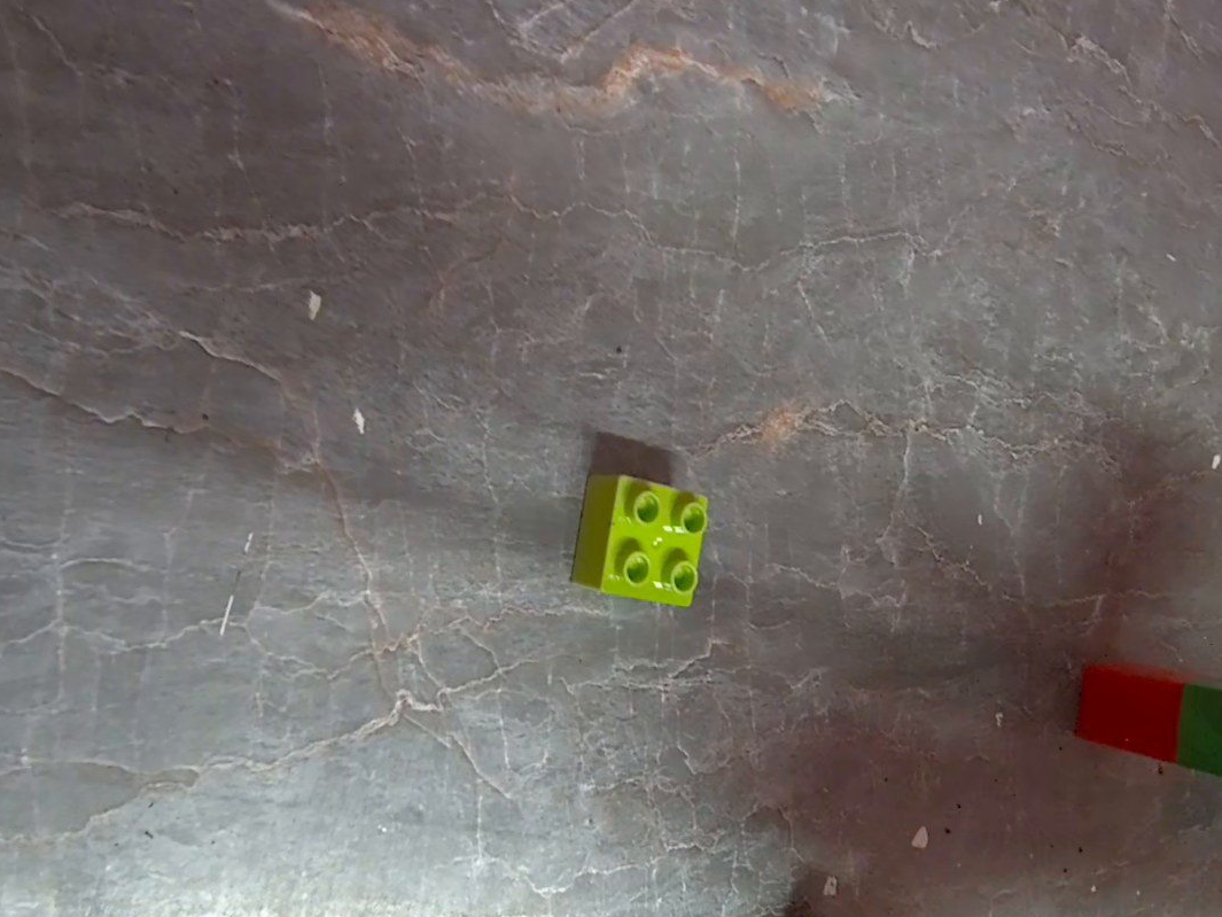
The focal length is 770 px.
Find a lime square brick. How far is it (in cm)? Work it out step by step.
Position in the image: (643, 527)
Endpoints: (631, 598), (651, 483)
Size in pixels = √((651 - 631)² + (598 - 483)²) = 117 px
Physical size ≈ 3.1 cm
Distance from the camera = focal length × physical size / size in pixels = 770 × 3.1 / 117 = 20.4 cm
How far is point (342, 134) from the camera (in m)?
0.197
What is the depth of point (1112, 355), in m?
0.335
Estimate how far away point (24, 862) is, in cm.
18.1
